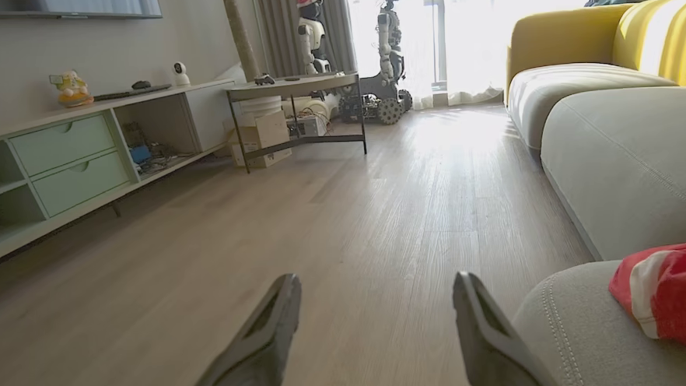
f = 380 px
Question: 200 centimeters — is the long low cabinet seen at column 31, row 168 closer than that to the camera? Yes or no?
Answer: yes

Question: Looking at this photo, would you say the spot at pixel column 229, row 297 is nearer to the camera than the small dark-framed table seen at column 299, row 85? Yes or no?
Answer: yes

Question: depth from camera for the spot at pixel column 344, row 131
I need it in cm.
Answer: Roughly 326.6 centimeters.

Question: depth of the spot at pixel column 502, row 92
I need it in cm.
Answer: Depth: 375.6 centimeters.

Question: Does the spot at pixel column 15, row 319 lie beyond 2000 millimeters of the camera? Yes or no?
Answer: no

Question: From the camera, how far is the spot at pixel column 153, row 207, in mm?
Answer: It's about 2111 millimeters away.

